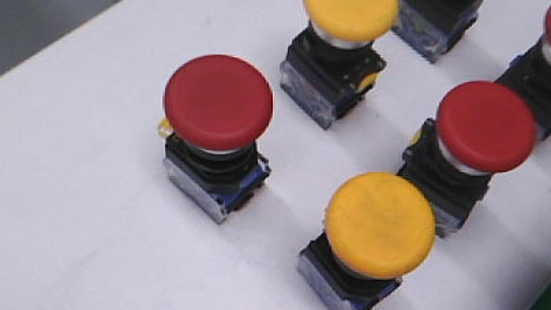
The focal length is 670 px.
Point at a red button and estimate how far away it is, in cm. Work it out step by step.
Location: (217, 94)
Opposite edges: (164, 102), (272, 102)
Span in the image = 272 - 164 = 108 px
Real span ≈ 3.7 cm
Depth = focal length * real span / span in the image = 670 * 3.7 / 108 = 23.0 cm
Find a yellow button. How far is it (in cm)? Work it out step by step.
Location: (378, 216)
Opposite edges: (325, 225), (434, 225)
Span in the image = 434 - 325 = 109 px
Real span ≈ 3.8 cm
Depth = focal length * real span / span in the image = 670 * 3.8 / 109 = 23.4 cm
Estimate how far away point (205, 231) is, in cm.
29.4
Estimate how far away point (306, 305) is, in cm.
28.9
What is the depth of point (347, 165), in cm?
31.7
